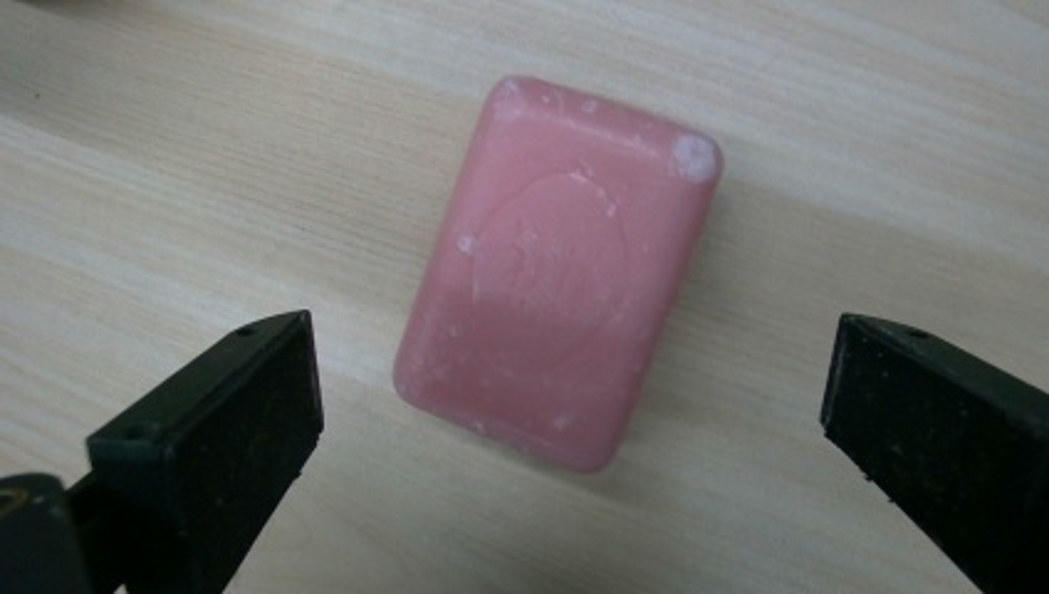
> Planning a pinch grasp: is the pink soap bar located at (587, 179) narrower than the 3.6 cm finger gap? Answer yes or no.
no
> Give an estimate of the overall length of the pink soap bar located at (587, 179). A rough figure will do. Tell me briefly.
About 7 cm, I think.
